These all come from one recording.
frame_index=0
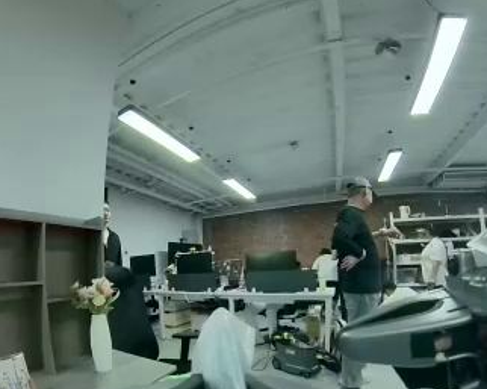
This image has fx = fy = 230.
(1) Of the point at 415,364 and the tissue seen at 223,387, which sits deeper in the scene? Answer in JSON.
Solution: {"estimate": "point at 415,364"}
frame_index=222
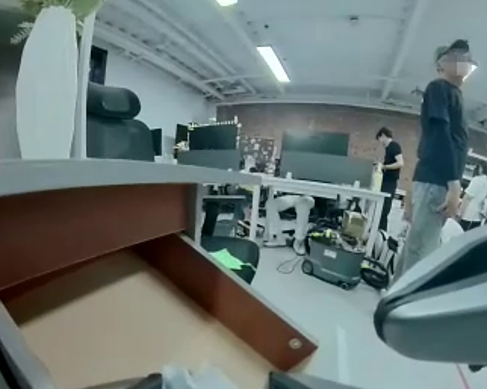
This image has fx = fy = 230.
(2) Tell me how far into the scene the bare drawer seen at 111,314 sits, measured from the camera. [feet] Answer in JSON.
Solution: {"estimate_ft": 0.5}
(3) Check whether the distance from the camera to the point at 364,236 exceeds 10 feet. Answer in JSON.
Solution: {"estimate": false}
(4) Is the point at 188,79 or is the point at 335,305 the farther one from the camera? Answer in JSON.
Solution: {"estimate": "point at 188,79"}
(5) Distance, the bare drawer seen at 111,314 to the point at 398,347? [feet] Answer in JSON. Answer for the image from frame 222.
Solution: {"estimate_ft": 0.7}
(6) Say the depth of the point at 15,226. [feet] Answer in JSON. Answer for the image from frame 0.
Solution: {"estimate_ft": 1.9}
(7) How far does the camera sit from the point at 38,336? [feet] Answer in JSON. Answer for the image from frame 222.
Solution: {"estimate_ft": 0.3}
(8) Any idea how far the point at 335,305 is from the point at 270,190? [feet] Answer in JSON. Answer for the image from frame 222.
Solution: {"estimate_ft": 5.1}
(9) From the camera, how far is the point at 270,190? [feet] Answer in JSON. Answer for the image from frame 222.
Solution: {"estimate_ft": 8.9}
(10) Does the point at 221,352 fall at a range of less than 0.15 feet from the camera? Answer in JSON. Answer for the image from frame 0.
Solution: {"estimate": false}
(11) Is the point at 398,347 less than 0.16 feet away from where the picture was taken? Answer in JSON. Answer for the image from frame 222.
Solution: {"estimate": false}
